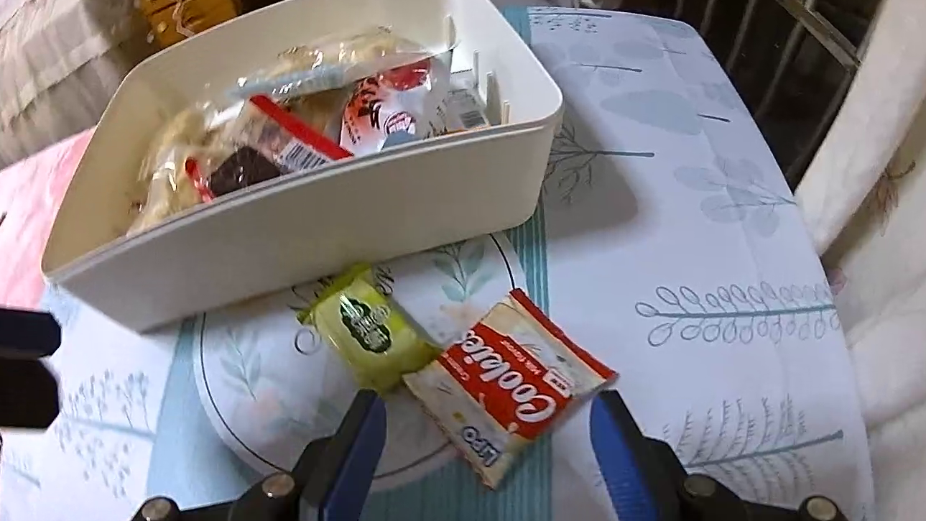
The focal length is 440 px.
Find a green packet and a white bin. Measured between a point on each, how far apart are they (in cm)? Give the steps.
Green packet: pixel (376, 339), depth ≈ 21.3 cm
White bin: pixel (419, 196), depth ≈ 21.0 cm
Offset in the image plane ≈ 7.4 cm
Depth offset = 21.3 - 21.0 = 0.3 cm
Total distance = √(offset in the image plane² + depth offset²) = √(7.4² + 0.3²) = 7.4 cm
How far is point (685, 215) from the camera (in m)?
0.272
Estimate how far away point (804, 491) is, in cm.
17.7
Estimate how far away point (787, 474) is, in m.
0.183
